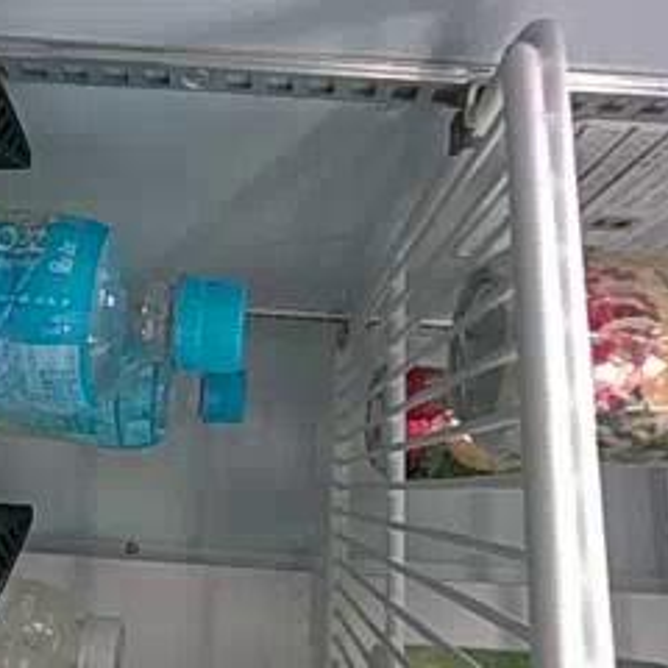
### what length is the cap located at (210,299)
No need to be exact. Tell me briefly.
Best guess, 1 in.

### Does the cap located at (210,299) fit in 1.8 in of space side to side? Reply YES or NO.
YES

